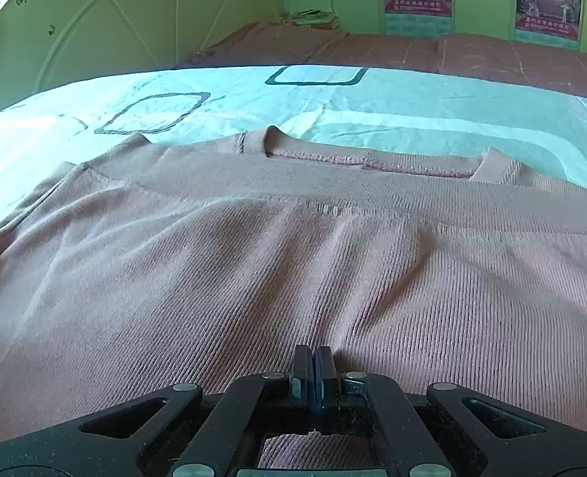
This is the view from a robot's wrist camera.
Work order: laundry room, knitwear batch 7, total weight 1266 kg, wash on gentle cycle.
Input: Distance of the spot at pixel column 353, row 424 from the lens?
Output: 9.4 cm
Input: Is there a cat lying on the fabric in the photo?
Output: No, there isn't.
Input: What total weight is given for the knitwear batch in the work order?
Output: 1266 kg
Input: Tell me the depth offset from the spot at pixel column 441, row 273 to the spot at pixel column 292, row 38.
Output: 143.3 cm
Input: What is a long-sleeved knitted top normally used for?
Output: It is worn on the upper body to keep a person warm.
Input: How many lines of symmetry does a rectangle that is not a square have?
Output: Two
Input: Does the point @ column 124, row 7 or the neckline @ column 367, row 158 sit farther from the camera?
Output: the point @ column 124, row 7
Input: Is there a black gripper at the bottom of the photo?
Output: Yes, there is.
